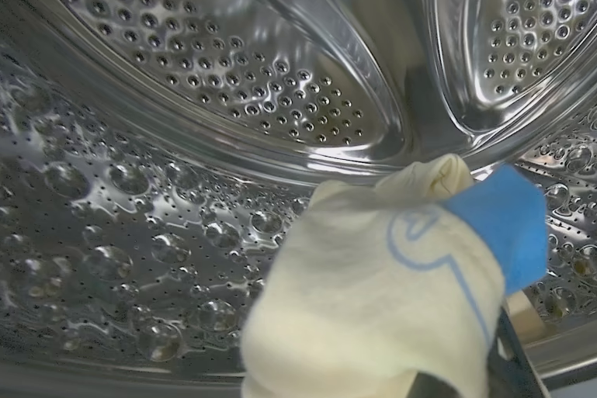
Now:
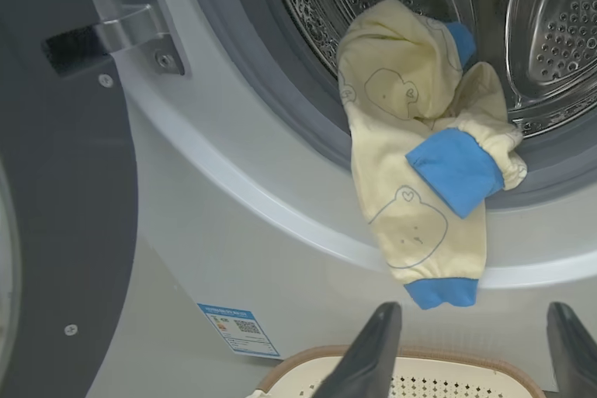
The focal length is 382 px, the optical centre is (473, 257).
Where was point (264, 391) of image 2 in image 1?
out of view
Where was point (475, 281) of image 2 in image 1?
out of view
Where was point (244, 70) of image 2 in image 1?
out of view
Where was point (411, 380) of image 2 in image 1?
out of view
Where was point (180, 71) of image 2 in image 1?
out of view
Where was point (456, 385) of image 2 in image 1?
out of view
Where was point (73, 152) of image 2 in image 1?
out of view
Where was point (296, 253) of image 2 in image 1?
out of view
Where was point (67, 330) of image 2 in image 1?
out of view
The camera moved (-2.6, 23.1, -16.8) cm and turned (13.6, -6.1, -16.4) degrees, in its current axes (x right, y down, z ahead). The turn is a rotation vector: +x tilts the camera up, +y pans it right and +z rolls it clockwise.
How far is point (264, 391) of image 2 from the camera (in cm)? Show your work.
In image 1: out of view, so can't triangulate
Depth by eye ≈ 34.0 cm
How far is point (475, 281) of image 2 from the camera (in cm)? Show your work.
In image 1: out of view, so can't triangulate
Depth by eye ≈ 32.5 cm
